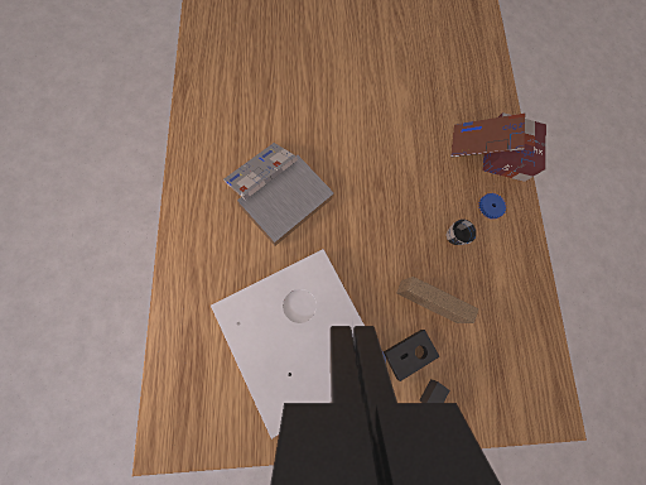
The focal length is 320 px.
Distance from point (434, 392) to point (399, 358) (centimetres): 7.4 cm
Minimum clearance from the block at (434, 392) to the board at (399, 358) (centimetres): 2.7 cm
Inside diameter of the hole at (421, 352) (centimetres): 2.2 cm
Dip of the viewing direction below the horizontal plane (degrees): 74 deg
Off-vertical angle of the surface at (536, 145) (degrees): 90 deg
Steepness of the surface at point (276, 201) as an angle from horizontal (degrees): 0 deg
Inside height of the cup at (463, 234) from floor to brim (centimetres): 3.1 cm
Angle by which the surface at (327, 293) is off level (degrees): 0 deg
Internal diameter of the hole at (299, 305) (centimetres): 5.4 cm
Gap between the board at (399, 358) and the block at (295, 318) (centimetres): 1.3 cm
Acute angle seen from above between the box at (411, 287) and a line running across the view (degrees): 25 deg
